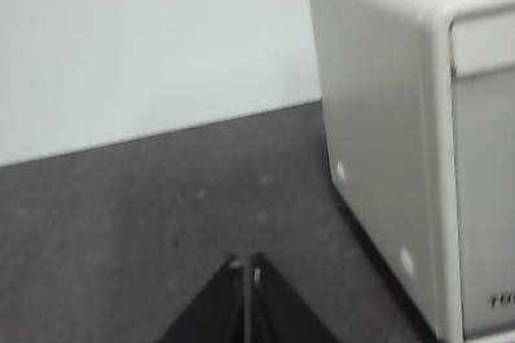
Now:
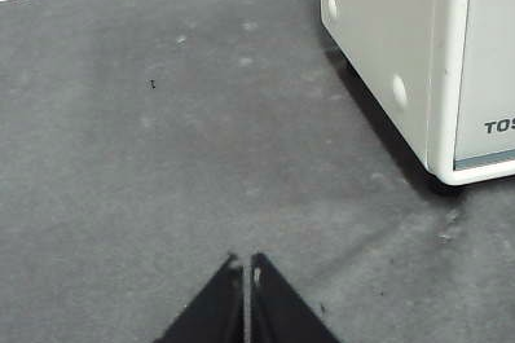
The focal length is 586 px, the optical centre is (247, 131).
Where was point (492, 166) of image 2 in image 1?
[501, 337]
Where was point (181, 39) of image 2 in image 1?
[202, 195]
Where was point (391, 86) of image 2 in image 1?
[399, 256]
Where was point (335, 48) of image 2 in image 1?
[346, 206]
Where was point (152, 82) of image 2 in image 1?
[175, 240]
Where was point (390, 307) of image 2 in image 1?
out of view
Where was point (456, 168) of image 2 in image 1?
[466, 341]
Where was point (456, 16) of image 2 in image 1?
[449, 208]
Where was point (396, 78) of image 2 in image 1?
[403, 250]
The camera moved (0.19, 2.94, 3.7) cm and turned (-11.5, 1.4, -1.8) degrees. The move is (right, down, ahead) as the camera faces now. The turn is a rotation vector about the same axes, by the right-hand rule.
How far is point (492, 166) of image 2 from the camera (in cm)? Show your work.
Same point in image 1: (501, 337)
Lens distortion: small
Corrected for the turn = (501, 337) rotated by (11.5, -1.4, 1.8) degrees = (468, 218)
Disparity in y = 218 − 166 = 52 px
Pixels from centre = 218 − 131 = 87 px
Depth = (focal length × move down − pixels from centre × move ahead) ÷ disparity = (586 × 2.94 − 87 × 3.7) ÷ 52 = (1722.84 − 321.9) ÷ 52 = 1400.94 ÷ 52 = 26.9 cm
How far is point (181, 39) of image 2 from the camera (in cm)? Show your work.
Same point in image 1: (202, 195)
Lens distortion: small
Corrected for the turn = (202, 195) rotated by (11.5, -1.4, 1.8) degrees = (187, 75)
Disparity in y = 75 − 39 = 36 px
Pixels from centre = 75 − 131 = -56 px
Depth = (focal length × move down − pixels from centre × move ahead) ÷ disparity = (586 × 2.94 − (-56) × 3.7) ÷ 36 = (1722.84 − (-207.2)) ÷ 36 = 1930.04 ÷ 36 = 53.6 cm
